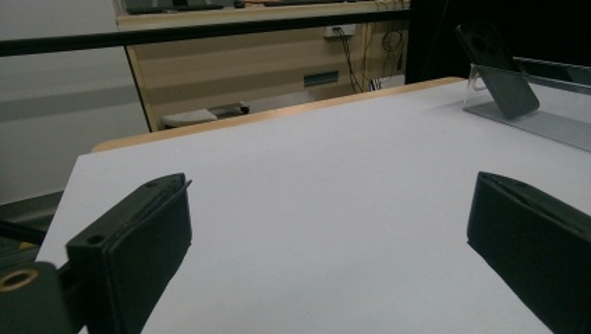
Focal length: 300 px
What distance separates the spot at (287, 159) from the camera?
About 37.1 cm.
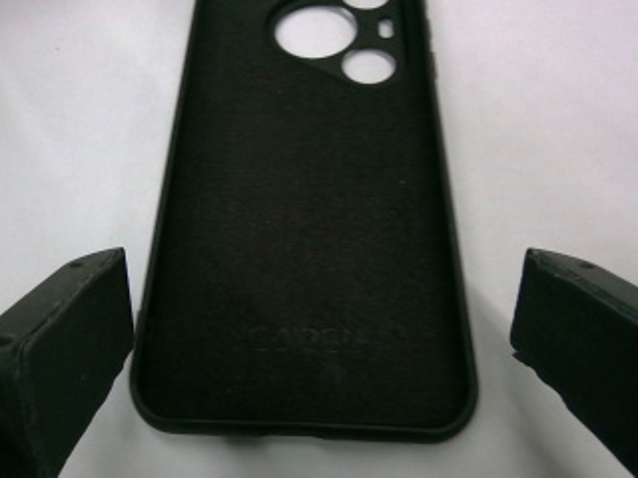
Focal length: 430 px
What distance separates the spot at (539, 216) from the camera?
About 12.4 cm.
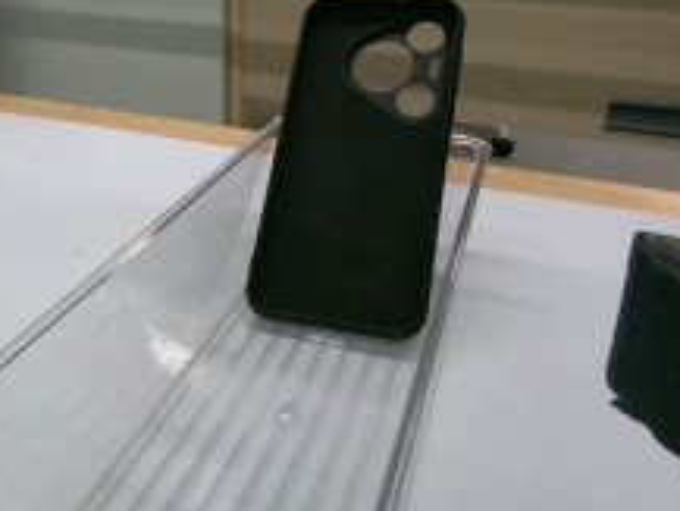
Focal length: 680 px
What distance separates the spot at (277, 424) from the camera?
About 24.8 cm.
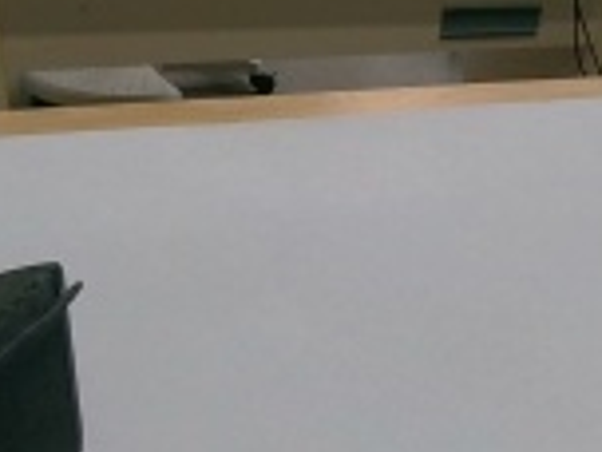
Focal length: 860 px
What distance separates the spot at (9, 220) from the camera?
About 36.2 cm.
